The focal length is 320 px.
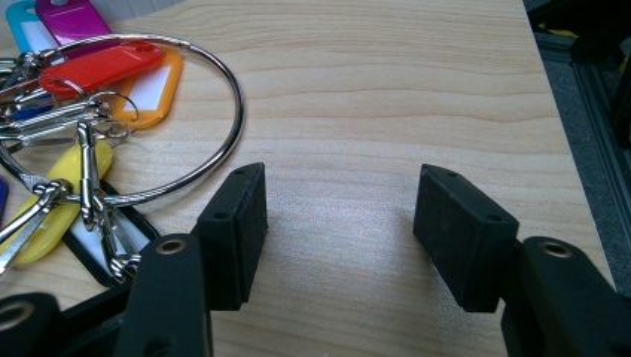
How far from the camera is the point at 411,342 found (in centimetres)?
9.3

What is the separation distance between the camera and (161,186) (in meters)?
0.11

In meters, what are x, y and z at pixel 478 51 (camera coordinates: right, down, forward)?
(0.078, -0.060, 0.153)

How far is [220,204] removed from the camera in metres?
0.07

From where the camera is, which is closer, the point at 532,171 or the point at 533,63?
the point at 532,171

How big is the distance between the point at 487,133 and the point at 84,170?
146mm

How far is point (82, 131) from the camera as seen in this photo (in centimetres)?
10.9

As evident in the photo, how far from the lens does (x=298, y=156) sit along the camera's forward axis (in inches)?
4.85

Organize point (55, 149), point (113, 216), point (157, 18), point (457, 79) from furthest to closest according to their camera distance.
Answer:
point (157, 18), point (457, 79), point (55, 149), point (113, 216)

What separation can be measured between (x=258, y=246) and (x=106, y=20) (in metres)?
0.15

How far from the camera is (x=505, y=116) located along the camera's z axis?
13.4 centimetres

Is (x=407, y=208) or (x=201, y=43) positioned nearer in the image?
(x=407, y=208)

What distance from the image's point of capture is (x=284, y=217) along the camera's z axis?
0.365 ft

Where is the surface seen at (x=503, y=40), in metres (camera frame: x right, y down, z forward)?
(0.092, -0.067, 0.157)

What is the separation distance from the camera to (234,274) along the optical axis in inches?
2.68

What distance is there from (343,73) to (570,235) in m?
0.11

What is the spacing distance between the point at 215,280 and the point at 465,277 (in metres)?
0.05
